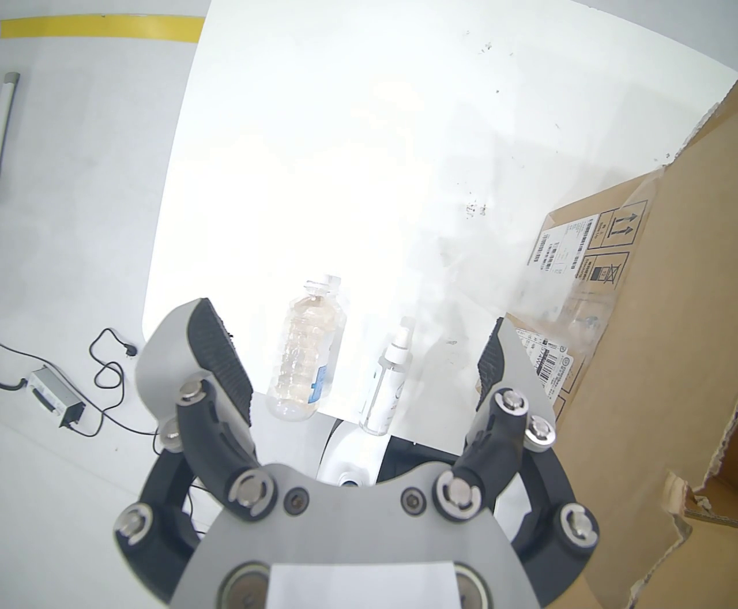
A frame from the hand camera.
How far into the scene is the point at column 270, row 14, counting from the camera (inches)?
roughly 13 inches
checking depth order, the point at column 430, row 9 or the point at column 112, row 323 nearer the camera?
the point at column 430, row 9
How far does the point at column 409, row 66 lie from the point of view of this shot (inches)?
roughly 12 inches
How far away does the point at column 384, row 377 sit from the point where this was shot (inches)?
roughly 13 inches
